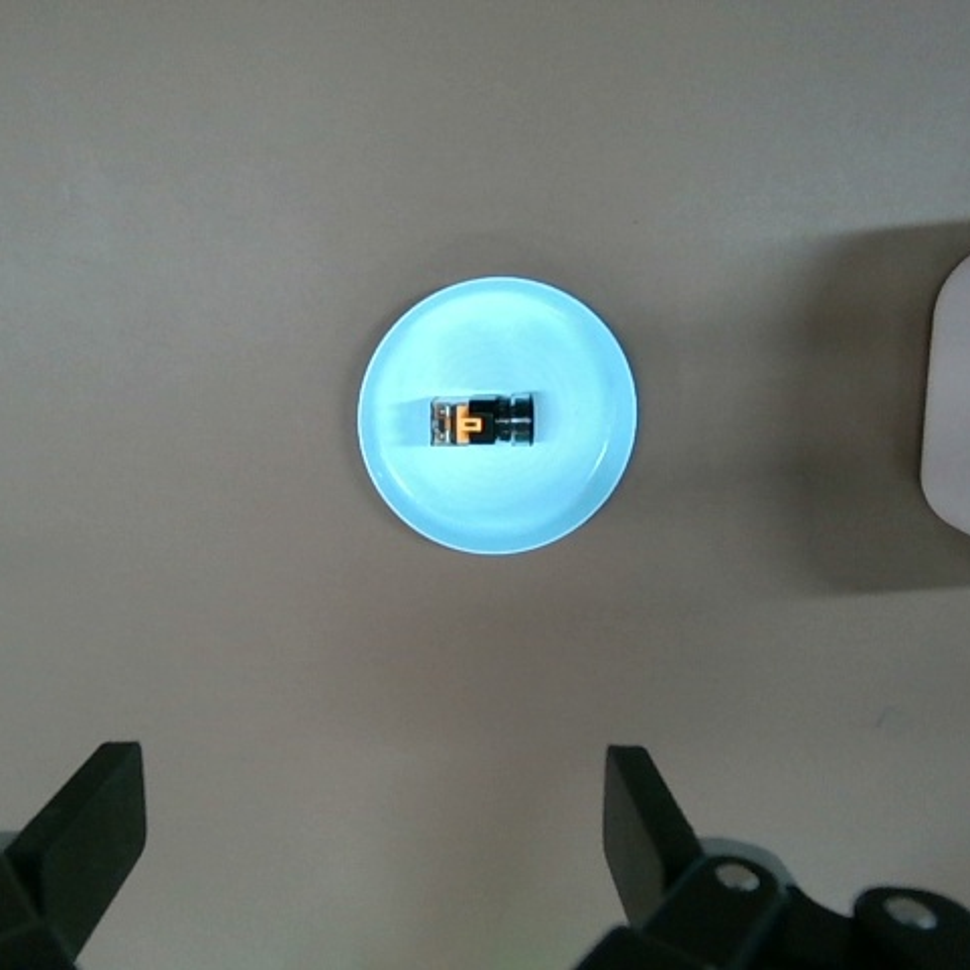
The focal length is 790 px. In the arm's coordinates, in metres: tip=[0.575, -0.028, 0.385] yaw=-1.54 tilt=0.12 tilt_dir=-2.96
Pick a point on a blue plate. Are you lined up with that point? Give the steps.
Blue plate: at (417, 486)
Spot straight below the gripper: (397, 469)
Offset right in the image ≈ 0.014 m
Offset up in the image ≈ -0.012 m
Image right, in the arm's axes = (cos(yaw), sin(yaw)) = (cos(-1.54), sin(-1.54)) = (0.031, -1.000)
Image up, in the arm's axes = (-sin(yaw), cos(yaw)) = (1.000, 0.031)
Move = offset right × image right + offset up × image up = 0.014 × (0.031, -1.000) + (-0.012) × (1.000, 0.031) = (-0.012, -0.014) m
New position = tip + move = (0.575, -0.028) + (-0.012, -0.014) = (0.563, -0.042) m
Length of the move = √((-0.012)² + (-0.014)²) = 0.018 m
Lined up (within 0.02 m)? 0.018 < 0.02, so yes
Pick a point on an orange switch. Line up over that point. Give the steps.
Orange switch: at (483, 421)
Spot straight below the gripper: (397, 469)
Offset right in the image ≈ 0.057 m
Offset up in the image ≈ 0.035 m
Image right, in the arm's axes = (cos(yaw), sin(yaw)) = (cos(-1.54), sin(-1.54)) = (0.031, -1.000)
Image up, in the arm's axes = (-sin(yaw), cos(yaw)) = (1.000, 0.031)
Move = offset right × image right + offset up × image up = 0.057 × (0.031, -1.000) + 0.035 × (1.000, 0.031) = (0.037, -0.056) m
New position = tip + move = (0.575, -0.028) + (0.037, -0.056) = (0.612, -0.084) m
Length of the move = √(0.037² + (-0.056)²) = 0.067 m
Lined up before moving (within 0.02 m)? 0.067 ≥ 0.02, so no
